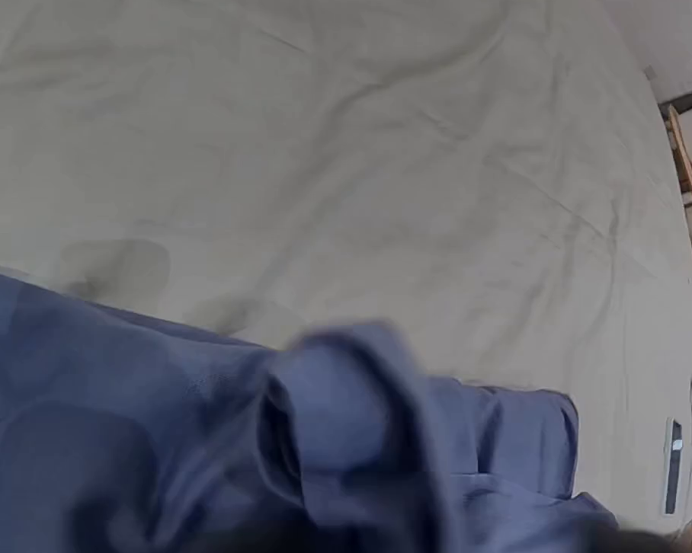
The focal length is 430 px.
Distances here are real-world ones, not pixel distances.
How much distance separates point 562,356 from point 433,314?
15.7 centimetres

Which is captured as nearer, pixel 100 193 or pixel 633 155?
pixel 100 193

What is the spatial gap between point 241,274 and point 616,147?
23.32 inches

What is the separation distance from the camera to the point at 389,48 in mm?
276

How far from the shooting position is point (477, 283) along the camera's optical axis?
277 mm

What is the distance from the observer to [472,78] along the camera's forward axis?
1.078 feet

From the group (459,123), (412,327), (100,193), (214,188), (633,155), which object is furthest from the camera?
(633,155)

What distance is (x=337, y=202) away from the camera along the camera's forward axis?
0.226 m

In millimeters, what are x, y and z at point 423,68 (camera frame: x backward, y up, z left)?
(-293, 154, -49)

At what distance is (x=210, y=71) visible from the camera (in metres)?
0.197

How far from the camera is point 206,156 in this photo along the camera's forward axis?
188mm

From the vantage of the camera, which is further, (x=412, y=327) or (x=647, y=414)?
(x=647, y=414)

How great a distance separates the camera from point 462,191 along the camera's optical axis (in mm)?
288

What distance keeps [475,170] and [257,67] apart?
0.170 metres

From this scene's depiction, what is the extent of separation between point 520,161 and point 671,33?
75.31 inches

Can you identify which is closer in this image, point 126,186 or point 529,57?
point 126,186

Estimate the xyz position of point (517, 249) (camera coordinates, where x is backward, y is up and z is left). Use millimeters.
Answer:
(-313, 23, -129)

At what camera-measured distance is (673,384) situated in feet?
1.658

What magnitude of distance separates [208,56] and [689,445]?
2.671ft

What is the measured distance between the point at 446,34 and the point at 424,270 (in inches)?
8.45

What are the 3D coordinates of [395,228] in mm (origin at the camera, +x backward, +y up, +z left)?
(-245, 28, -28)

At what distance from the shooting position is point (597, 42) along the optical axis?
25.64 inches

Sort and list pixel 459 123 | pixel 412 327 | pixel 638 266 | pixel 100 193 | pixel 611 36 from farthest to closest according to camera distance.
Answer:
pixel 611 36, pixel 638 266, pixel 459 123, pixel 412 327, pixel 100 193
